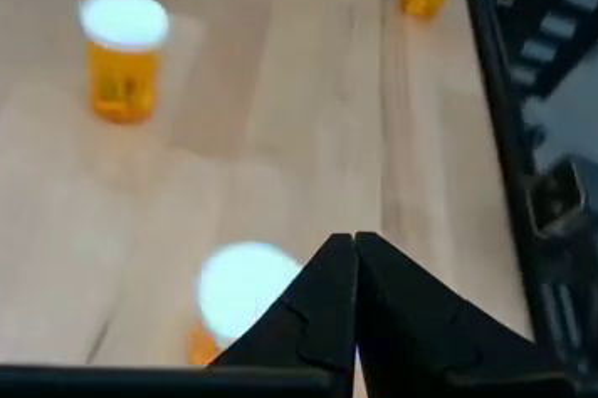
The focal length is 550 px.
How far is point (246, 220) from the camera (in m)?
0.31
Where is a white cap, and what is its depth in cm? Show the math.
Pixel: (123, 15)
Edges: (81, 20), (168, 20)
Apparent span = 168 - 81 = 87 px
True span ≈ 4.5 cm
Depth = focal length * true span / apparent span = 550 * 4.5 / 87 = 28.4 cm
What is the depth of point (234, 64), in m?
0.39
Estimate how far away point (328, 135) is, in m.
0.37
